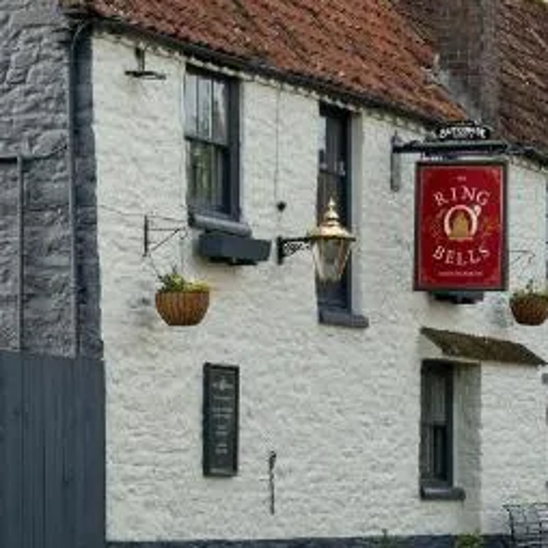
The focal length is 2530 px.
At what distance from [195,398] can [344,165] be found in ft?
13.0

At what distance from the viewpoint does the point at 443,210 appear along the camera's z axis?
88.1 ft

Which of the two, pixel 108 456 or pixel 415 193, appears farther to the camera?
pixel 415 193

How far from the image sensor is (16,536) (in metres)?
20.9

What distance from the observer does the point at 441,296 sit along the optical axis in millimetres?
27595

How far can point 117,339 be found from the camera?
22.1 meters

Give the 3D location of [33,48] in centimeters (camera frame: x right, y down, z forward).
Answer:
(-213, -199, 2239)

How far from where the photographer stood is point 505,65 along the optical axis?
31.9m

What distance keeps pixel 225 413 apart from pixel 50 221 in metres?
2.68

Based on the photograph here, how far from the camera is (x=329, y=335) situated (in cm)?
2539

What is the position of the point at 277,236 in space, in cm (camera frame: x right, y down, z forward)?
(3, -36, 2450)

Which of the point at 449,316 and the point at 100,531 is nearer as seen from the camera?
the point at 100,531

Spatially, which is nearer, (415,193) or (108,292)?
(108,292)

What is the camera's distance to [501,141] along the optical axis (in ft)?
87.1

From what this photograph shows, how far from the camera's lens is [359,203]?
26065mm

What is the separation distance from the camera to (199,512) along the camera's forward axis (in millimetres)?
23212

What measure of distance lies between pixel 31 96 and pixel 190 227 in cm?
192

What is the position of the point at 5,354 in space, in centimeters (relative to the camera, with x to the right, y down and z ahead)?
(-219, 66, 2086)

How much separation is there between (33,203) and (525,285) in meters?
8.66

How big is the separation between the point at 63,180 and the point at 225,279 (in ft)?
7.26

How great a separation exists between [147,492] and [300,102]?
15.2 ft
